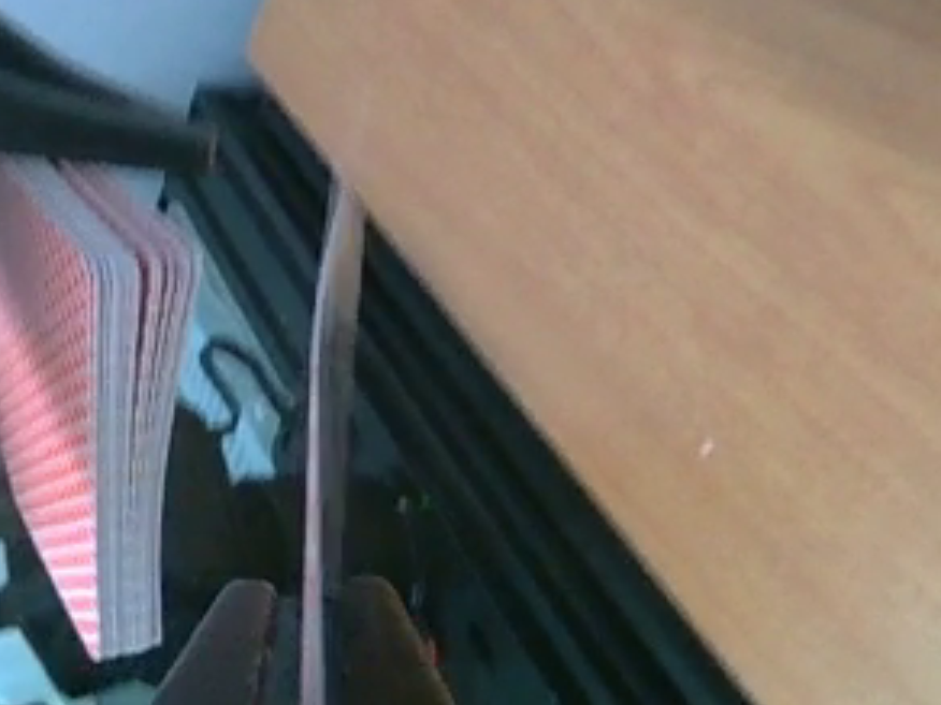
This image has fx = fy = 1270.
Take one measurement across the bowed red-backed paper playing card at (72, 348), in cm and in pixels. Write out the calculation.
Physical size ≈ 7.0 cm
Edges: (72, 169), (72, 622)
Size in pixels = 622 - 169 = 453 px
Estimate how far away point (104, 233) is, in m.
0.18
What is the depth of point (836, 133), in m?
0.32
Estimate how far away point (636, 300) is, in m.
0.37
